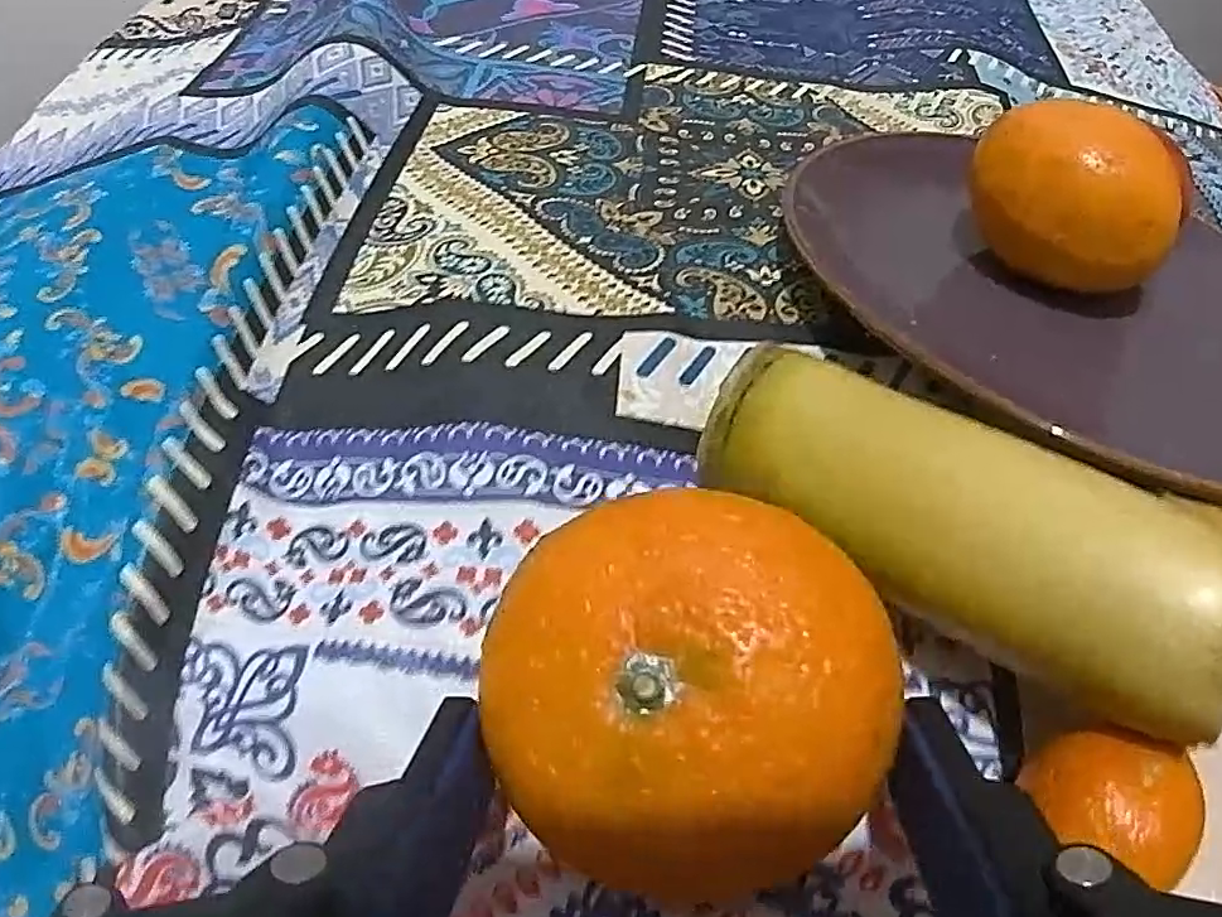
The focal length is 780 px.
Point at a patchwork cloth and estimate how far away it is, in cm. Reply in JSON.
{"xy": [157, 493], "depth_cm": 13.2}
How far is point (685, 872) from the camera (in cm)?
9.7
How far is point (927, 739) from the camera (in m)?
0.100
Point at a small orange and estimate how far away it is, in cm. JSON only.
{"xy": [1130, 795], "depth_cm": 10.5}
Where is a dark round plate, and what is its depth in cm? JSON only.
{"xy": [1199, 380], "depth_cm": 19.3}
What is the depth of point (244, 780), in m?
0.120
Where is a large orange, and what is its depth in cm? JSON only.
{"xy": [689, 665], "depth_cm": 9.5}
